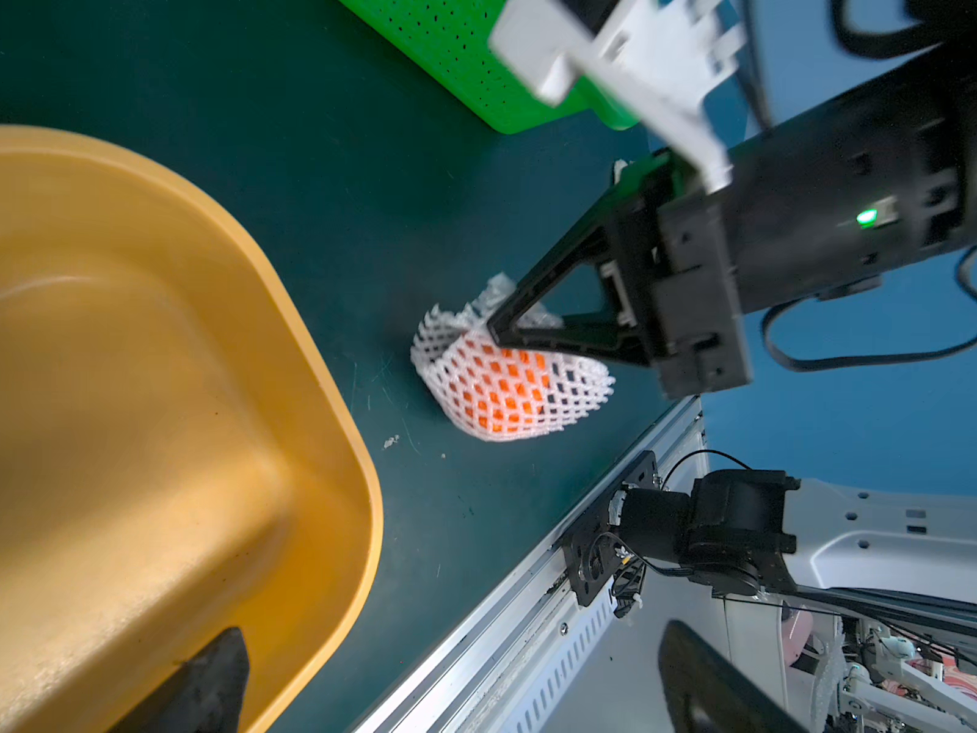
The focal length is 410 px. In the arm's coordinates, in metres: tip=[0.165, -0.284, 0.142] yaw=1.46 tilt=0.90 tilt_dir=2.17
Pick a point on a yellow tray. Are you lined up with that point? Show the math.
Yellow tray: pixel (129, 487)
Where the gripper would land if lowered straight down: (258, 524)
Gap right in the image: about -0.048 m
Gap up in the image: about 0.021 m
Image right, in the arm's axes = (cos(yaw), sin(yaw)) = (cos(1.46), sin(1.46)) = (0.111, 0.994)
Image up, in the arm's axes = (-sin(yaw), cos(yaw)) = (-0.994, 0.111)
Move = gap right * image right + gap up * image up = -0.048 * (0.111, 0.994) + 0.021 * (-0.994, 0.111) = (-0.026, -0.045) m
New position = tip + move = (0.165, -0.284) + (-0.026, -0.045) = (0.139, -0.329) m
Length of the move = sqrt((-0.026)^2 + (-0.045)^2) = 0.052 m
Lined up (within 0.02 m)? 0.052 >= 0.02, so no
